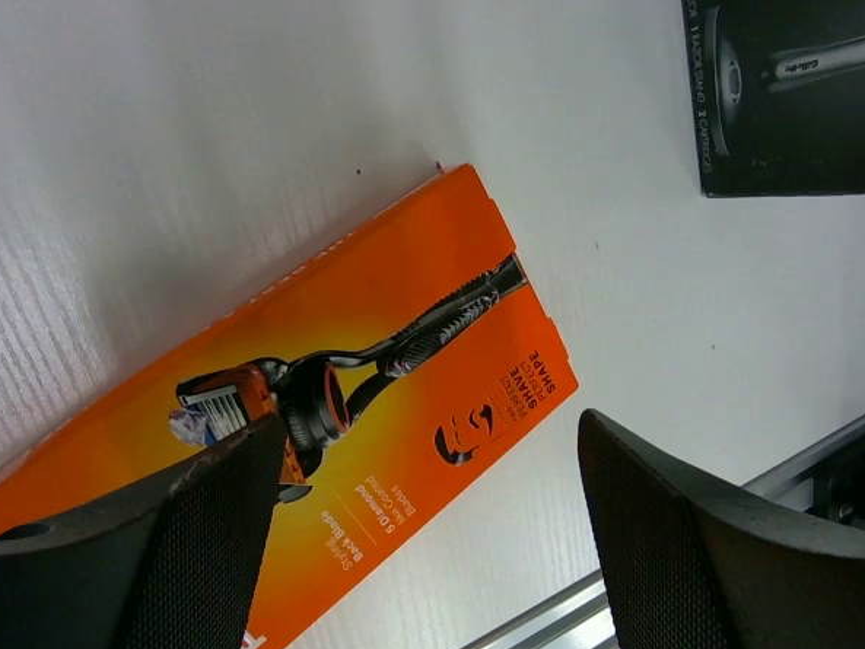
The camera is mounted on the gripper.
**Hey, could you tell me where the orange pack sits relative to the gripper camera? Give me x, y, z in inches, with the axes defined as x right, y up, z backward.**
[-0.3, -0.1, -7.6]

